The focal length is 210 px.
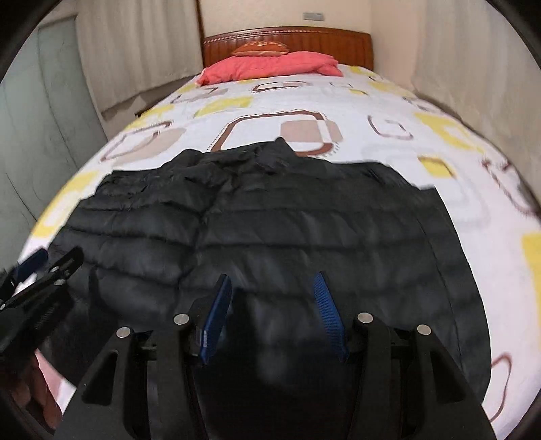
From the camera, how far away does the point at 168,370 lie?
46 millimetres

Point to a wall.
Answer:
(393, 42)

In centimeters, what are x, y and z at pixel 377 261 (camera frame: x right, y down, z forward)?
(8.4, 2.7, 15.1)

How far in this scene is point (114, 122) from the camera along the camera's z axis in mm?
1589

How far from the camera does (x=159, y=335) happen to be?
0.061 metres

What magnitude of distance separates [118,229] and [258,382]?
0.621ft

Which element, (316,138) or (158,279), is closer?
(158,279)

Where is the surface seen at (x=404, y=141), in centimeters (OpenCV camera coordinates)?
(29.0, -19.2, 36.3)

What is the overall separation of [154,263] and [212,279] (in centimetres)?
5.2

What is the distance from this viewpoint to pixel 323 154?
33.9cm

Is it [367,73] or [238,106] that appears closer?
[238,106]

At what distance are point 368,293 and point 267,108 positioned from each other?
1.825ft

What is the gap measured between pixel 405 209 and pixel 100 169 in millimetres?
683

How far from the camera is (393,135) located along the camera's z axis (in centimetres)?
38.3

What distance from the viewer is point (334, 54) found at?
1145mm

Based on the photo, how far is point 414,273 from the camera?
0.142m

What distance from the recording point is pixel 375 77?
993 mm
